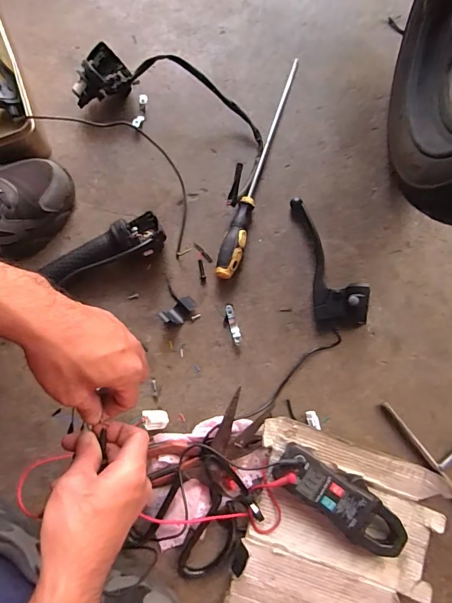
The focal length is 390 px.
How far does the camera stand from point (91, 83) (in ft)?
1.685

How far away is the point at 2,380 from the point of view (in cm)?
49.2

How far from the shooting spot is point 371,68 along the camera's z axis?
1.909 ft

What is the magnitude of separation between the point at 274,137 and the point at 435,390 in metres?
0.403

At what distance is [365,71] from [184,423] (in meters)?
0.567

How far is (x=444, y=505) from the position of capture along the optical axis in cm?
47.0

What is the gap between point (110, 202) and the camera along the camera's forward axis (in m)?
0.534

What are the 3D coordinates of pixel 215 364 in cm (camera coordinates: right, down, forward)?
(-1.4, 8.0, 49.6)

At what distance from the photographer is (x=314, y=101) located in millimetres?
568

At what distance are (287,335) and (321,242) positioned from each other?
0.134 meters

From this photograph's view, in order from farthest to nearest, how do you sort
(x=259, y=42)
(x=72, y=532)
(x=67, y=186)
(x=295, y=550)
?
(x=259, y=42) > (x=67, y=186) > (x=295, y=550) > (x=72, y=532)

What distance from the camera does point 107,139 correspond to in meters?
0.548

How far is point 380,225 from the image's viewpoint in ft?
1.750

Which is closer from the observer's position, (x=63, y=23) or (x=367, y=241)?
(x=367, y=241)

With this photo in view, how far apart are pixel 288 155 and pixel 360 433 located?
0.385m

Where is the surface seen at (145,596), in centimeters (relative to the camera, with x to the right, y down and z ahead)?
(-8.7, 31.8, 42.1)

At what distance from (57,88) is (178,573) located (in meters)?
0.667

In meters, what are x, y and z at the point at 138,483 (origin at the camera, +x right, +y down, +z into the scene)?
(-0.072, 0.148, 0.317)

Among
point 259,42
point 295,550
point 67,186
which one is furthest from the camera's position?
point 259,42

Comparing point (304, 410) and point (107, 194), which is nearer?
point (304, 410)

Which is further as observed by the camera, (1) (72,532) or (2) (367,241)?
(2) (367,241)

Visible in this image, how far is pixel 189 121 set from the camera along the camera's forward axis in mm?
561

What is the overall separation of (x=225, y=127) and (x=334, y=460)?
0.469 metres
